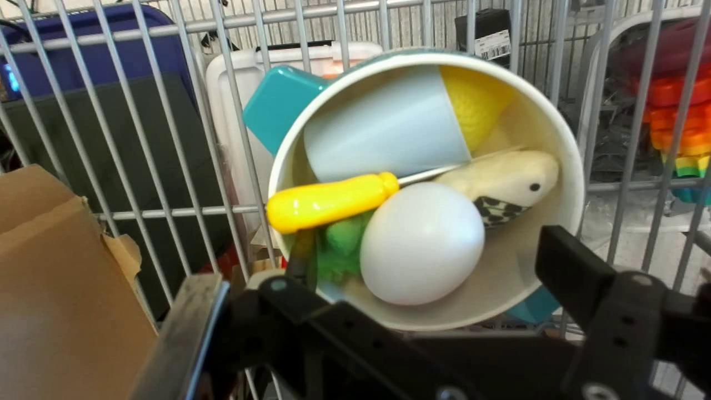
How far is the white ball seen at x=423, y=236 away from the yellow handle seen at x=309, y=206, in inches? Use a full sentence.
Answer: The distance from the white ball seen at x=423, y=236 to the yellow handle seen at x=309, y=206 is 1.8 in.
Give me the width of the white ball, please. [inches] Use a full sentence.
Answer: To grasp the white ball, the gripper must open about 2.1 in.
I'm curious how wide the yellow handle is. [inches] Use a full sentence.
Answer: The width across the yellow handle works out to 0.6 in.
